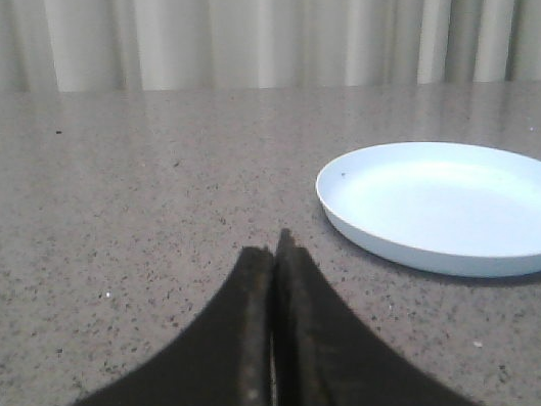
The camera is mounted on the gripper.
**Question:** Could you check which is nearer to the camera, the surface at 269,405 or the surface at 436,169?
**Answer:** The surface at 269,405

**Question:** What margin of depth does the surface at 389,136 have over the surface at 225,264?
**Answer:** About 21.9cm

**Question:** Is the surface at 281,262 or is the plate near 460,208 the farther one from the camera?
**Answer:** The plate near 460,208

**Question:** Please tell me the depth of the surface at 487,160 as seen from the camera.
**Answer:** About 41.4cm

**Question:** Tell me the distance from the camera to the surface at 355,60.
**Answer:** About 73.0cm

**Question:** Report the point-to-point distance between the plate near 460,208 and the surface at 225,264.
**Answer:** About 17.9cm

